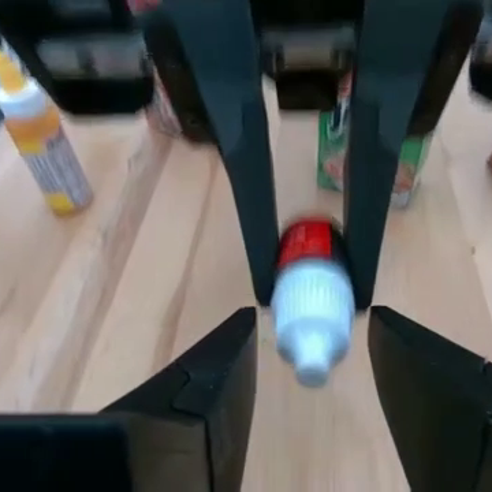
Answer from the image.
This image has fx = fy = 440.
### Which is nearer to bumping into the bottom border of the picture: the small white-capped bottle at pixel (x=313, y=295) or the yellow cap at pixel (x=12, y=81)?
the small white-capped bottle

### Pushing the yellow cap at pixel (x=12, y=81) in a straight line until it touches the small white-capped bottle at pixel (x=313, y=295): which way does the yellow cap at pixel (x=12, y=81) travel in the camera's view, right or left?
right

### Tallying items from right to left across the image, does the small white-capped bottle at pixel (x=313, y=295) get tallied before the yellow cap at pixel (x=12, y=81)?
yes

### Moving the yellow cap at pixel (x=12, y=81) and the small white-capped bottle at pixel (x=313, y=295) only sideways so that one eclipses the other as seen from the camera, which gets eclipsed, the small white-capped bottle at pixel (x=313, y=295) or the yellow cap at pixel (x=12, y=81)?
the yellow cap

